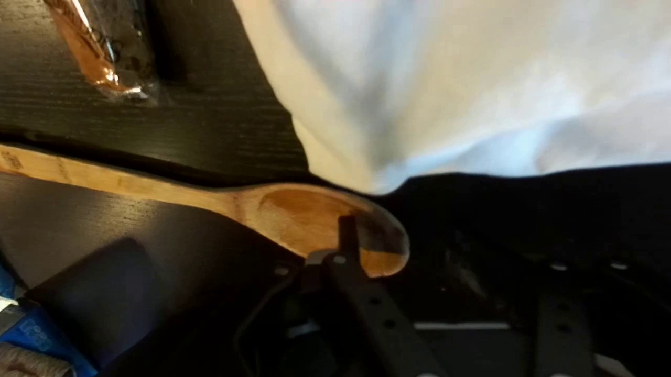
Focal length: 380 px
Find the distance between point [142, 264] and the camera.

0.291 meters

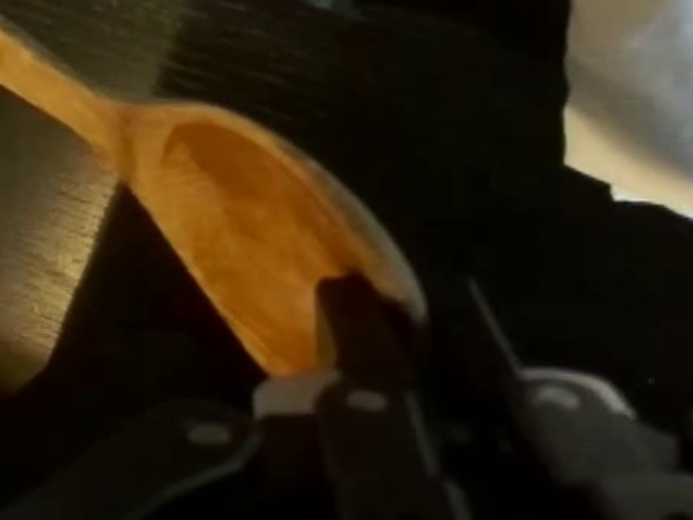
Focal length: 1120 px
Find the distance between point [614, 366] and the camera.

0.364 meters

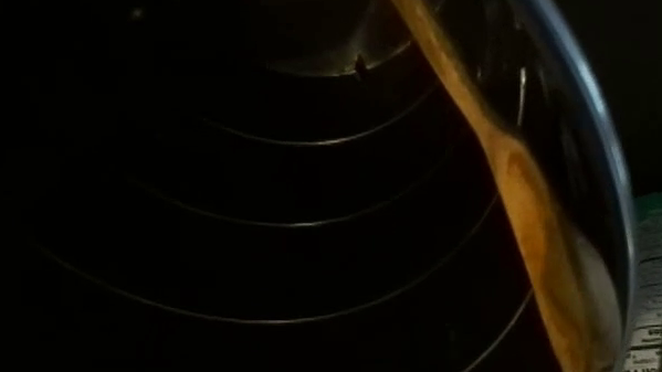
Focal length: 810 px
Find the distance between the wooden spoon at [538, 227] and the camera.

0.172 meters

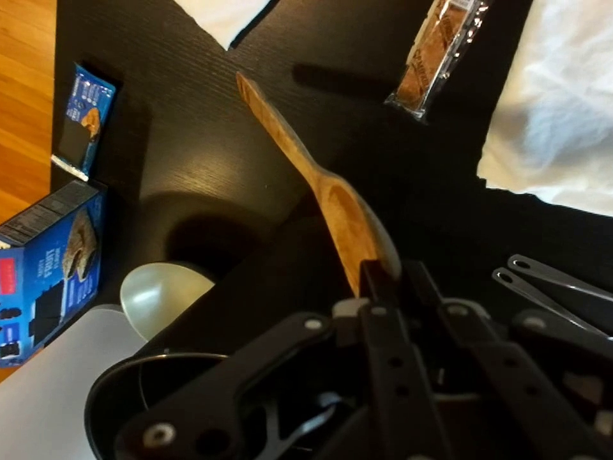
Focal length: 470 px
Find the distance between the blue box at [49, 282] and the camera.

0.553 meters

